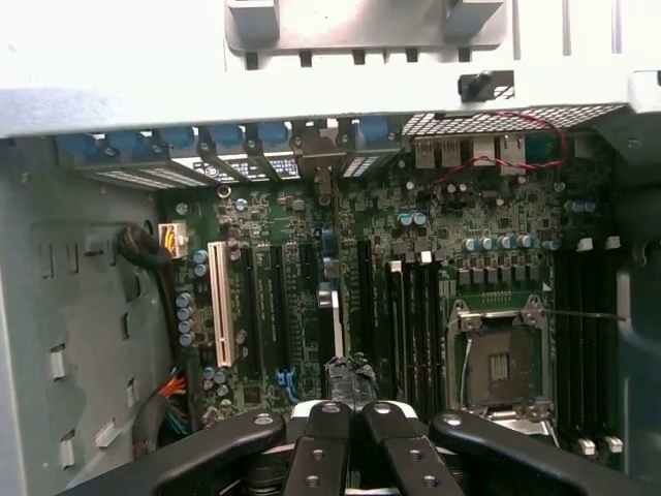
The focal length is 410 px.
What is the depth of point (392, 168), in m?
0.286
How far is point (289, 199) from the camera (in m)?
0.286
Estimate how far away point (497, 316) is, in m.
0.291
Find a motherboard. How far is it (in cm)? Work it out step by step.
Location: (407, 269)
Edge pixels: (178, 308), (597, 295)
Size in pixels = sqrt((597 - 178)^2 + (308 - 295)^2) = 419 px
Real size ≈ 30.5 cm
Distance from the camera = focal length * real size / size in pixels = 410 * 30.5 / 419 = 29.8 cm
